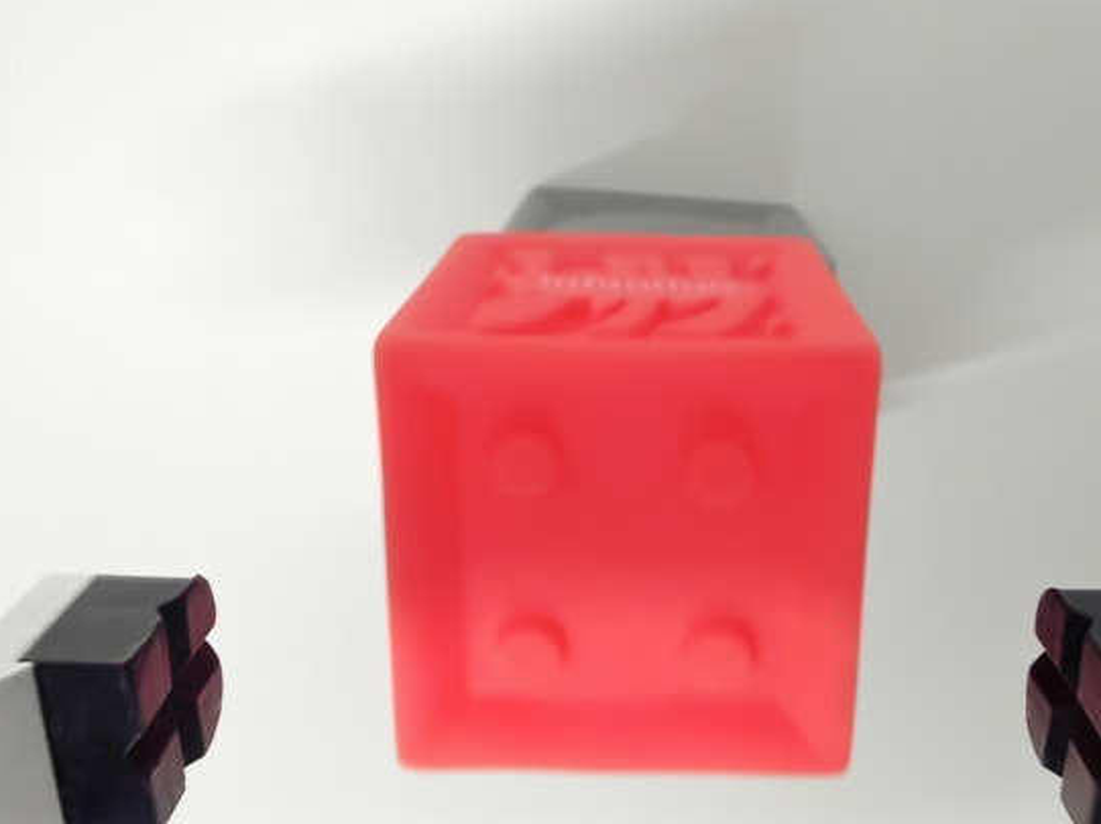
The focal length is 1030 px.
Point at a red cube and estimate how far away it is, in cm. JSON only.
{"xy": [625, 422], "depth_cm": 11.3}
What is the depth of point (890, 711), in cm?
24.4
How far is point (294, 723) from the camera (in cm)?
24.8
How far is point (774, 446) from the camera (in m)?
0.114
